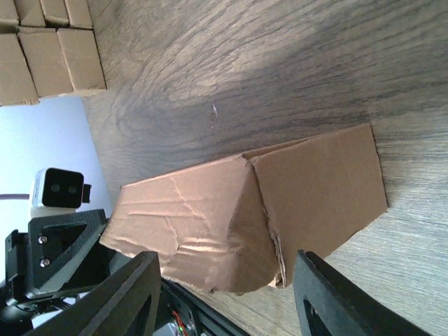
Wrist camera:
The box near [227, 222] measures 5 centimetres across.
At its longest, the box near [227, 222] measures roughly 16 centimetres.
